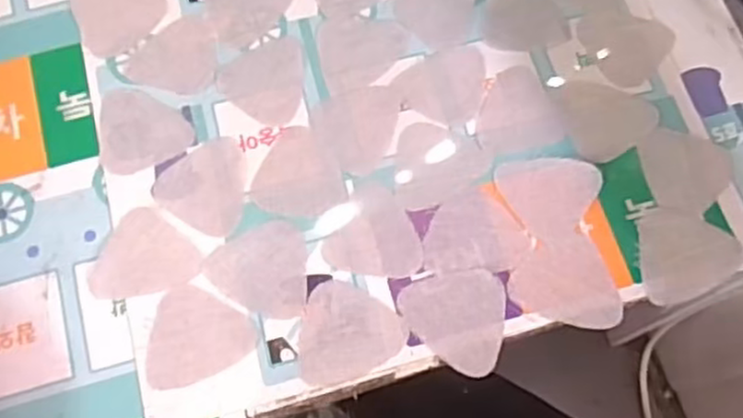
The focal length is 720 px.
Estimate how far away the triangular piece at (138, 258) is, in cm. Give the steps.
Edge pixels: (89, 271), (199, 271)
Actual size ≈ 6.8 cm
Apparent size = 199 - 89 = 110 px
Depth = focal length · actual size / apparent size = 720 · 6.8 / 110 = 44.5 cm
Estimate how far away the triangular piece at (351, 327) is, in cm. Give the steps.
Edge pixels: (299, 333), (406, 333)
Actual size ≈ 6.3 cm
Apparent size = 406 - 299 = 107 px
Depth = focal length · actual size / apparent size = 720 · 6.3 / 107 = 42.4 cm
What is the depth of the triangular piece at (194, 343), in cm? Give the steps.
Edge pixels: (149, 338), (256, 338)
Actual size ≈ 6.3 cm
Apparent size = 256 - 149 = 107 px
Depth = focal length · actual size / apparent size = 720 · 6.3 / 107 = 42.4 cm
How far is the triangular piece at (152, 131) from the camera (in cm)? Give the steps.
Edge pixels: (99, 133), (194, 133)
Actual size ≈ 6.1 cm
Apparent size = 194 - 99 = 95 px
Depth = focal length · actual size / apparent size = 720 · 6.1 / 95 = 46.2 cm
